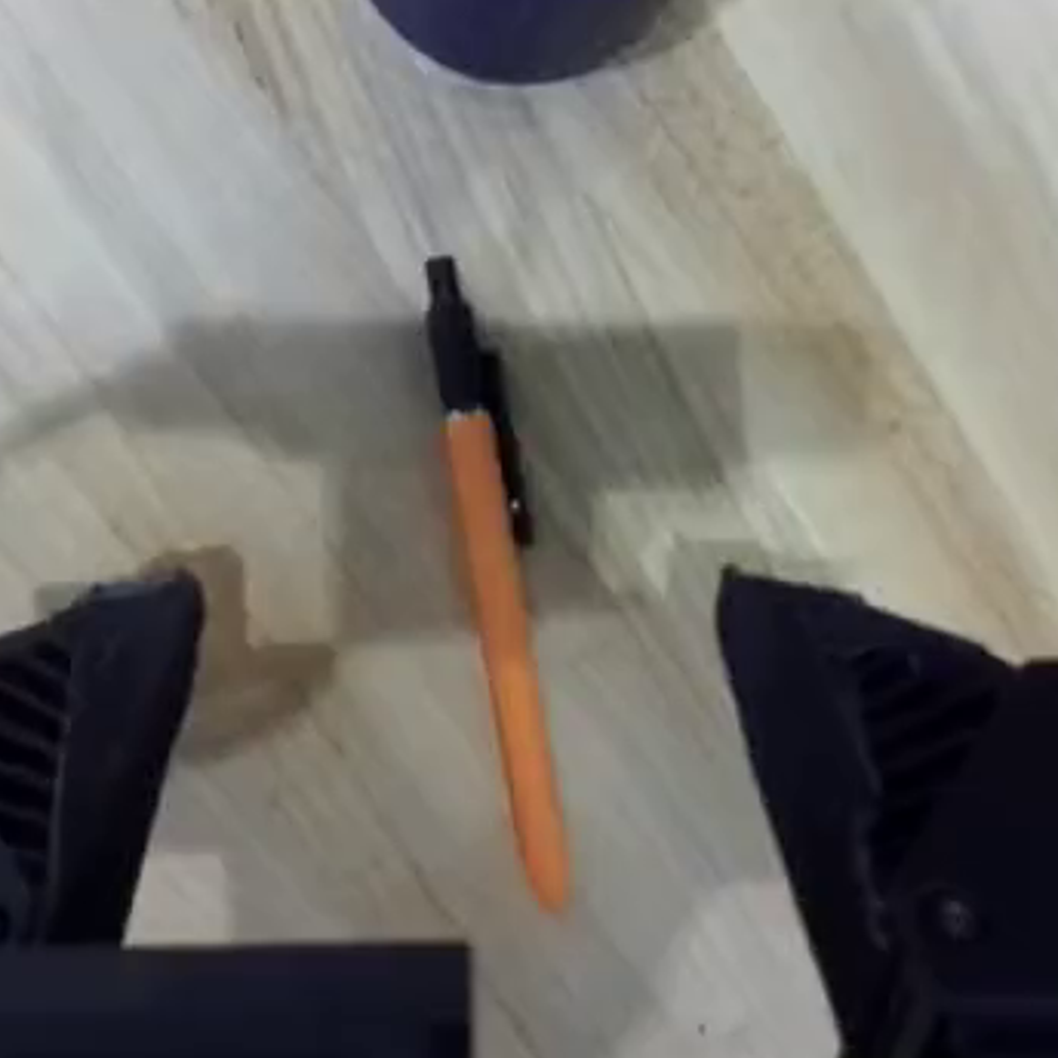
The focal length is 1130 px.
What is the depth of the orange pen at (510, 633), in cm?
25.1
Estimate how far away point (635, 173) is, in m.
0.25
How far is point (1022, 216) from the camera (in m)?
0.26
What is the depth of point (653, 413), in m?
0.25
